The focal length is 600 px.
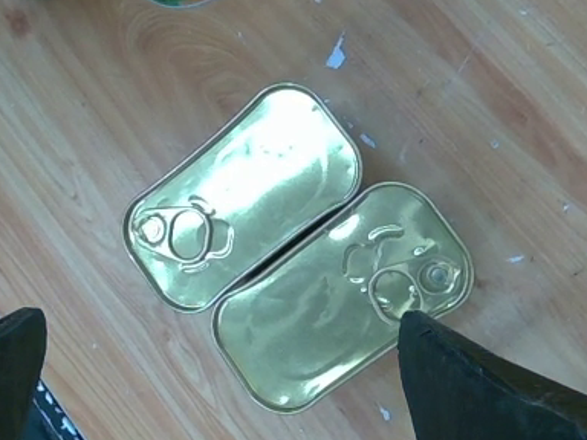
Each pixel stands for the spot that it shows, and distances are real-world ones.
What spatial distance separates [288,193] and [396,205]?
0.136ft

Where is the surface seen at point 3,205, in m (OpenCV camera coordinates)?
(-0.158, -0.008, 0.313)

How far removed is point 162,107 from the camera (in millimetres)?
296

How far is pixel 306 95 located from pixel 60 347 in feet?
0.62

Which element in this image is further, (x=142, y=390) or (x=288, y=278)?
(x=142, y=390)

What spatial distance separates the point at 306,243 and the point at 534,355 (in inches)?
4.51

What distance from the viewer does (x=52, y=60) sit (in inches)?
12.15

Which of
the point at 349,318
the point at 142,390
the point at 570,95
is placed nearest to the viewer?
the point at 349,318

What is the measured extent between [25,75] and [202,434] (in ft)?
0.69

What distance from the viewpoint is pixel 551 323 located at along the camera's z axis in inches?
10.27

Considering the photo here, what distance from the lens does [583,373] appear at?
258mm

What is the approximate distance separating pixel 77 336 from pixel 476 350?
0.24 metres

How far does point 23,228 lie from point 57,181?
3.3 cm

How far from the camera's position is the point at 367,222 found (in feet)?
0.75

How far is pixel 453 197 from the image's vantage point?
269mm

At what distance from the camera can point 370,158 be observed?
0.28 metres

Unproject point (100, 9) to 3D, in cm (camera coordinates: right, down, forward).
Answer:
(-10.0, -10.8, 30.3)

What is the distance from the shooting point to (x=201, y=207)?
24.1 cm

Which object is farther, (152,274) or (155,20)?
(155,20)

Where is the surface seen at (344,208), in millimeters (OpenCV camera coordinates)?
(19, -4, 229)

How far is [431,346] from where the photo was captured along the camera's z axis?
0.412 ft

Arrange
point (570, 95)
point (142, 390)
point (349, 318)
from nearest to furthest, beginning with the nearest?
point (349, 318) → point (570, 95) → point (142, 390)

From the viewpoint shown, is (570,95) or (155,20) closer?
(570,95)
